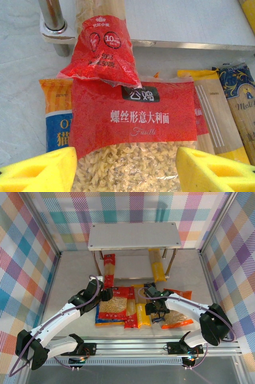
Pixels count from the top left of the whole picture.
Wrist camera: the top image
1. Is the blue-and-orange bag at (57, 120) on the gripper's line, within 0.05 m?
Nope.
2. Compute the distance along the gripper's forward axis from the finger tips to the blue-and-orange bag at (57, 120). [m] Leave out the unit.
0.101
